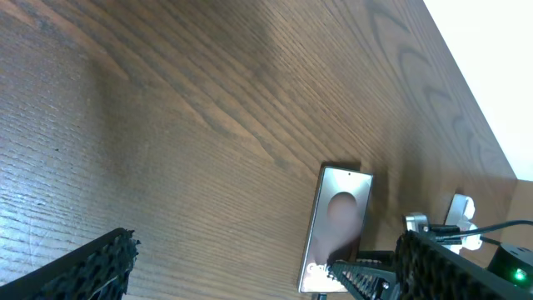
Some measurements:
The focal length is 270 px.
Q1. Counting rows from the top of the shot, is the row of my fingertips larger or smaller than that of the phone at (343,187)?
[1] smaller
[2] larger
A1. [2] larger

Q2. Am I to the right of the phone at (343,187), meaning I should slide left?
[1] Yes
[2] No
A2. [2] No

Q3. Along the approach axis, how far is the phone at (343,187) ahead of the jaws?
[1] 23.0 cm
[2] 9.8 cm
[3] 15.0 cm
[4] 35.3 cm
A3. [1] 23.0 cm

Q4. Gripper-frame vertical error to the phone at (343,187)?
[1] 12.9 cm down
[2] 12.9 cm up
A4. [1] 12.9 cm down

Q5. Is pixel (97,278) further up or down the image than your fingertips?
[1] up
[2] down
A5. [2] down

